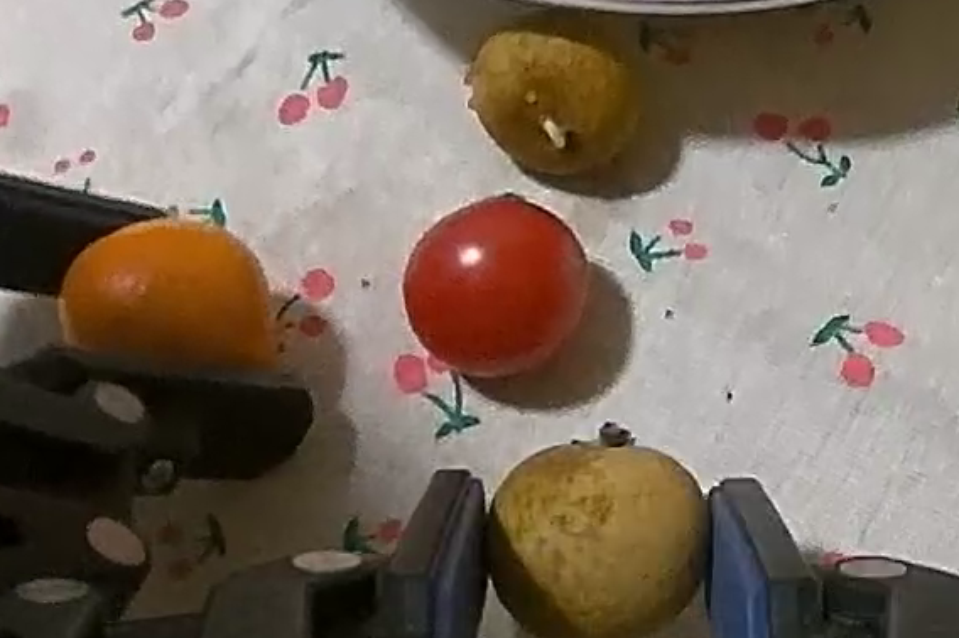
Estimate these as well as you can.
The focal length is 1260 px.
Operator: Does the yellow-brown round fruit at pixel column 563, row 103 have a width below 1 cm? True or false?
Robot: false
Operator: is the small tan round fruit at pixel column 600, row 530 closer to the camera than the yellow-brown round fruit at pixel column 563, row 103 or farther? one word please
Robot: closer
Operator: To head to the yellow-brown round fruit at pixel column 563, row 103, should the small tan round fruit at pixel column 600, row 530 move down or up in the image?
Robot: up
